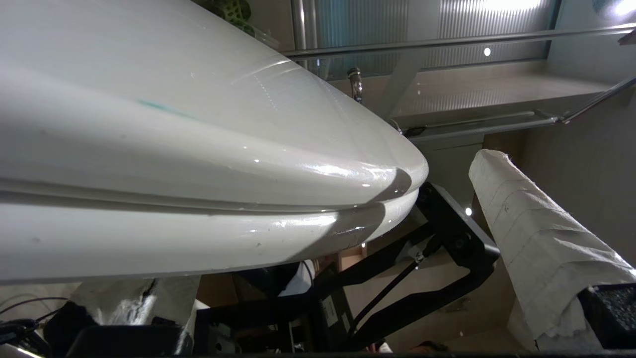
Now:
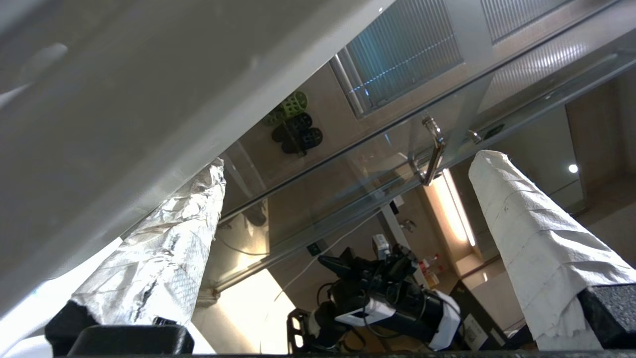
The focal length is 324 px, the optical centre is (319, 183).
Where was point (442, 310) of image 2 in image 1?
[297, 268]
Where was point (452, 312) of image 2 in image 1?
[306, 274]
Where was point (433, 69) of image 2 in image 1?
[384, 67]
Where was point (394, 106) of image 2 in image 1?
[336, 86]
